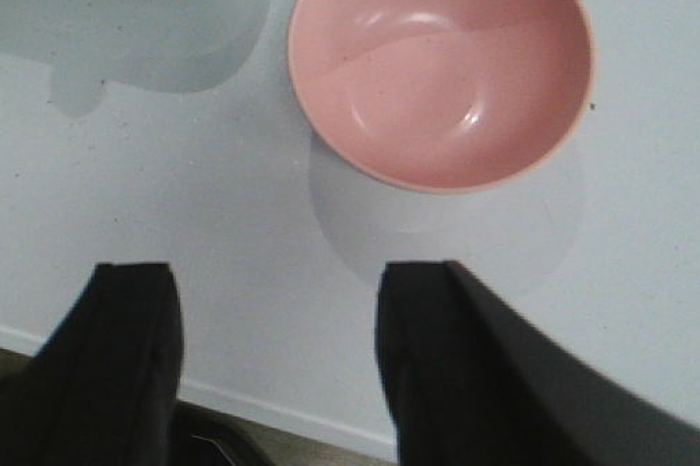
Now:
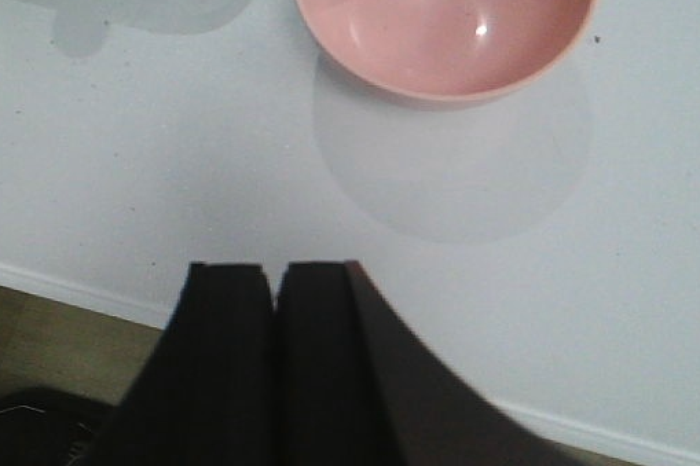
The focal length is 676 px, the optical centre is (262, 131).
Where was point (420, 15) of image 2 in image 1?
[416, 80]
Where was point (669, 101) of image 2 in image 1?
[660, 169]
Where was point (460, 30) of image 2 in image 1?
[456, 98]
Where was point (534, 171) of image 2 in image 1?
[525, 241]
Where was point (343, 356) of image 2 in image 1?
on the gripper
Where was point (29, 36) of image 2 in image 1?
[26, 95]
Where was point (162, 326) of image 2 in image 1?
hidden
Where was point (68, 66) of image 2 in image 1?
[65, 127]
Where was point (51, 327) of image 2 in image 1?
hidden
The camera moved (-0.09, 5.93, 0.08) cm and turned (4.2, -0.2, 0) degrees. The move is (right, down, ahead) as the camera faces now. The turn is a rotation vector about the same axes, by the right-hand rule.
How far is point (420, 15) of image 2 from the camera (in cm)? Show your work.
Match in image 1: (416, 80)
Lens distortion: small
With the camera's turn undone = (416, 80) rotated by (-4.2, 0.2, 0) degrees = (418, 130)
Disparity in y = 130 - 15 = 115 px
Pixels from centre = 130 - 131 = -1 px
Depth = (focal length * move down - pixels from centre * move ahead) / disparity = (676 * 5.93 - (-1) * 0.08) / 115 = (4008.68 - (-0.08)) / 115 = 4008.76 / 115 = 34.9 cm
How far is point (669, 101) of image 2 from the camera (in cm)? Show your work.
Match in image 1: (660, 169)
Lens distortion: small
With the camera's turn undone = (660, 169) rotated by (-4.2, 0.2, 0) degrees = (666, 219)
Disparity in y = 219 - 101 = 118 px
Pixels from centre = 219 - 131 = 88 px
Depth = (focal length * move down - pixels from centre * move ahead) / disparity = (676 * 5.93 - 88 * 0.08) / 118 = (4008.68 - 7.04) / 118 = 4001.64 / 118 = 33.9 cm
